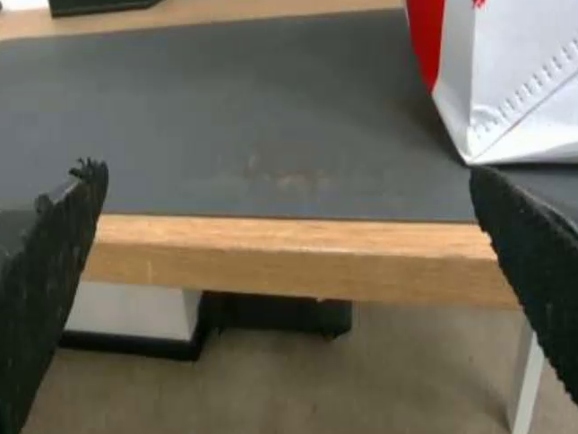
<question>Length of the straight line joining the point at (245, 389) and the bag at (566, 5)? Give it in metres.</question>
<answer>~1.060 metres</answer>
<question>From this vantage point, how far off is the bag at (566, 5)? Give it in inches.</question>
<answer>~9.0 inches</answer>
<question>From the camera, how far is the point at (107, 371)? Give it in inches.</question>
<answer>~49.6 inches</answer>
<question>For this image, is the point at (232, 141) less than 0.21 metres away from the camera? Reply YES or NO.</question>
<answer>NO</answer>
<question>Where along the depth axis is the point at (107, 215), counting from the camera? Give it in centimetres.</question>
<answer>~27.5 centimetres</answer>
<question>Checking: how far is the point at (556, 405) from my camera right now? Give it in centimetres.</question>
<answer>~108.1 centimetres</answer>
